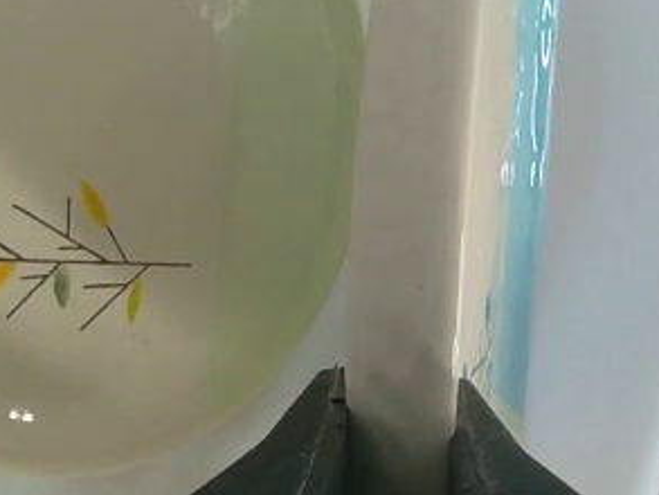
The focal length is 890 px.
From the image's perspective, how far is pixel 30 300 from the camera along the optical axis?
0.250m

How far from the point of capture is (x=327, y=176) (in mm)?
326

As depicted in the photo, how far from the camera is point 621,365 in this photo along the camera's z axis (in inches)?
10.70

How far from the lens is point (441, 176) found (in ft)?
0.355

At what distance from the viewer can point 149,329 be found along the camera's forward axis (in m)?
0.280

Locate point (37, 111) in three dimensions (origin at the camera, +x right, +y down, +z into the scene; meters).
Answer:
(-0.078, -0.036, 0.245)

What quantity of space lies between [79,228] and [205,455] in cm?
9.6

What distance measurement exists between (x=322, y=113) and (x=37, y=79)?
10.9 centimetres

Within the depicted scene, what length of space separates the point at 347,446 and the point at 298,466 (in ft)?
0.069

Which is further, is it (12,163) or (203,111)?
(203,111)

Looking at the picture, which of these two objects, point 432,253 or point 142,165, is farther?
point 142,165

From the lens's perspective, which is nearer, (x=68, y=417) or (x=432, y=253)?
(x=432, y=253)

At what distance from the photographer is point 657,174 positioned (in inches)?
10.95

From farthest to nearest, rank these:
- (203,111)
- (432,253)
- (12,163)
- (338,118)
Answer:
(338,118) → (203,111) → (12,163) → (432,253)

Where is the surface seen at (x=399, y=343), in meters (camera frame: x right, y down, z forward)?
(0.009, 0.012, 0.113)

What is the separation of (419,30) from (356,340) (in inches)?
1.59

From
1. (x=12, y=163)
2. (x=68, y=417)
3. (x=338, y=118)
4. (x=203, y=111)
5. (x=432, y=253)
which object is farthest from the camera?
(x=338, y=118)

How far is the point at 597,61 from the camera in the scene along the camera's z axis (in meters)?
0.274

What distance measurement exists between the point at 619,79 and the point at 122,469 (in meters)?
0.199

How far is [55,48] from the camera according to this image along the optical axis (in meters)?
0.246

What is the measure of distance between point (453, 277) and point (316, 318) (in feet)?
0.724

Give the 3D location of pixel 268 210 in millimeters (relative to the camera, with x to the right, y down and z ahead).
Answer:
(-20, -13, 308)

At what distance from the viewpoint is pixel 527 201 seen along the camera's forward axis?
0.229 metres
